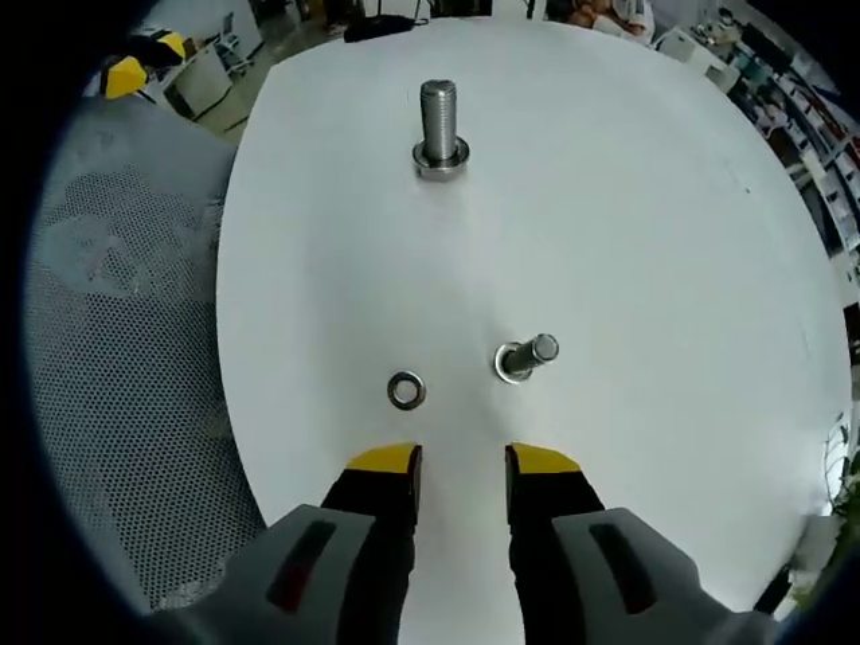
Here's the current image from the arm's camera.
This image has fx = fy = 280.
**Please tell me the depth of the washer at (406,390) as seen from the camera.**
5.6 inches

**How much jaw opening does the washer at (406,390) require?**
0.8 inches

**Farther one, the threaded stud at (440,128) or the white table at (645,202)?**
the white table

